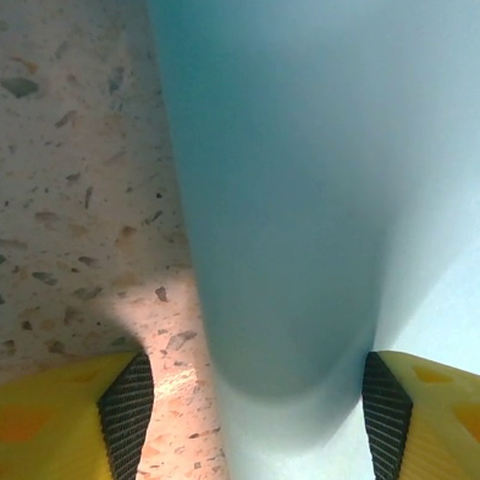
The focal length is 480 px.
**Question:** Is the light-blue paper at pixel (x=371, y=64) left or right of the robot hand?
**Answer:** right

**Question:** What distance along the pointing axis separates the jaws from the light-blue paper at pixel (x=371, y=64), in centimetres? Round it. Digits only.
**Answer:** 1

